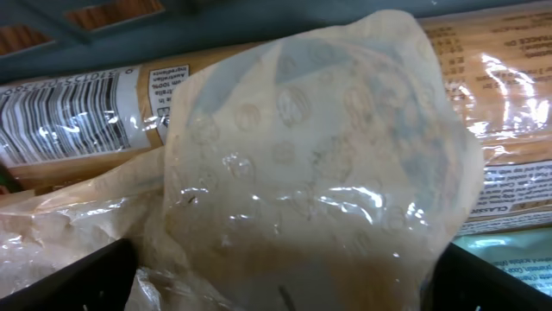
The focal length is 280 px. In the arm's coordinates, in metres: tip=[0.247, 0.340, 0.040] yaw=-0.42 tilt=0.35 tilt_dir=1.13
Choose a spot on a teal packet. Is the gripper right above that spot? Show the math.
Teal packet: at (516, 250)
Going straight down, the gripper lands at: (274, 255)
Offset right in the picture ≈ 0.078 m
Offset up in the picture ≈ 0.004 m
Picture right, in the arm's axes = (cos(yaw), sin(yaw)) = (cos(-0.42), sin(-0.42)) = (0.913, -0.408)
Picture up, in the arm's axes = (-sin(yaw), cos(yaw)) = (0.408, 0.913)
Move = offset right × picture right + offset up × picture up = 0.078 × (0.913, -0.408) + 0.004 × (0.408, 0.913) = (0.073, -0.028) m
New position = tip + move = (0.247, 0.340) + (0.073, -0.028) = (0.320, 0.312) m
Distance to move = √(0.073² + (-0.028)²) = 0.078 m
Lined up (within 0.02 m)? 0.078 ≥ 0.02, so no
